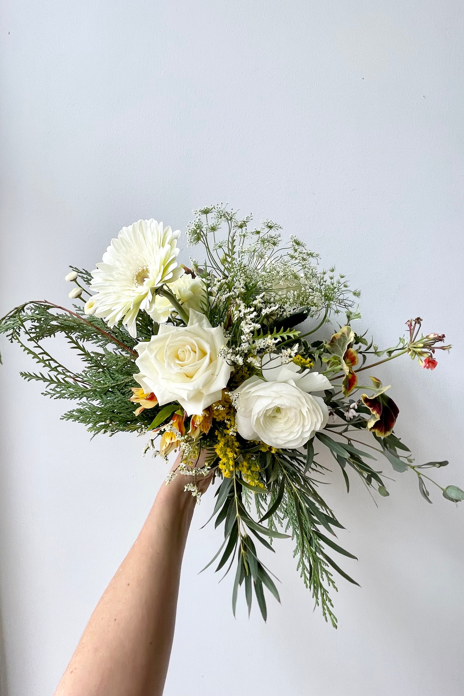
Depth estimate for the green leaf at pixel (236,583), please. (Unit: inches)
20
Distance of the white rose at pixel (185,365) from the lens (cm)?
49
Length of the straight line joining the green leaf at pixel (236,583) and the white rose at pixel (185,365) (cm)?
21
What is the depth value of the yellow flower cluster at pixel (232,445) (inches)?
21
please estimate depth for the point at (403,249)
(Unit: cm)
68
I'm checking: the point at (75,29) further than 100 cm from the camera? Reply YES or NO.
NO
